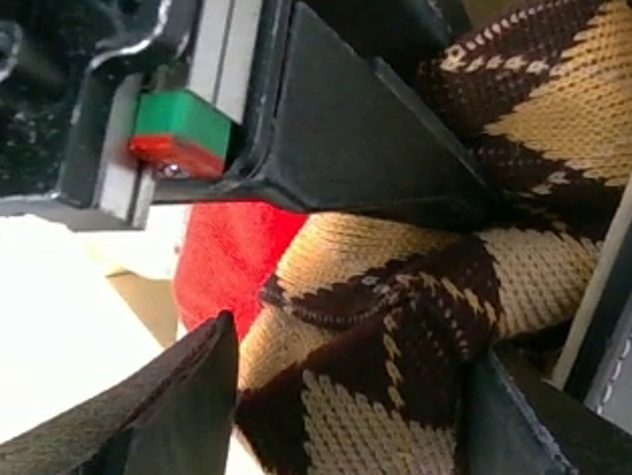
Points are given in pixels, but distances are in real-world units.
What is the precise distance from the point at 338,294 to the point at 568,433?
0.194ft

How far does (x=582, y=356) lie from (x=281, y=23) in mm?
75

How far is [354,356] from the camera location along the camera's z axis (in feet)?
0.429

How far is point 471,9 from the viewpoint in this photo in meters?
0.159

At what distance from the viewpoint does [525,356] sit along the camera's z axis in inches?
5.13

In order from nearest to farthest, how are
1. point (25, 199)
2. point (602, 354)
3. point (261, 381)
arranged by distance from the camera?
point (25, 199) < point (602, 354) < point (261, 381)

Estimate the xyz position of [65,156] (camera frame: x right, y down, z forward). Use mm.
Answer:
(-20, -6, 64)

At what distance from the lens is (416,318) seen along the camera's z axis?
0.421ft

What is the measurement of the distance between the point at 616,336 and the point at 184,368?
0.065 meters

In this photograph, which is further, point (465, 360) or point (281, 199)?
point (465, 360)

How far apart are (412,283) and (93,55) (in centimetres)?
7.8

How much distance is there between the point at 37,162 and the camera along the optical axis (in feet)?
0.214

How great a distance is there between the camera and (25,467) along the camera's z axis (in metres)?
0.082

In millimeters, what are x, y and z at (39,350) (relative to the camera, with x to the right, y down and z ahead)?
(-122, 50, 359)

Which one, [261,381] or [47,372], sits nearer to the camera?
[261,381]

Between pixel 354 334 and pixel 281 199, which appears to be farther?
pixel 354 334

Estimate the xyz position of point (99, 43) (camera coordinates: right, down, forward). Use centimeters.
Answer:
(-1.7, -1.6, 6.6)

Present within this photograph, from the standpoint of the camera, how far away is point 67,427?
0.096 meters

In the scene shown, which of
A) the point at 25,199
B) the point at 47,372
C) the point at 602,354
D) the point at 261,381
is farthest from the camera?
the point at 47,372

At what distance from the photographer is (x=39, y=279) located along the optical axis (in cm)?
34.4

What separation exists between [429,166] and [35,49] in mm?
59

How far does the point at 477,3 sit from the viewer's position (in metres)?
0.160
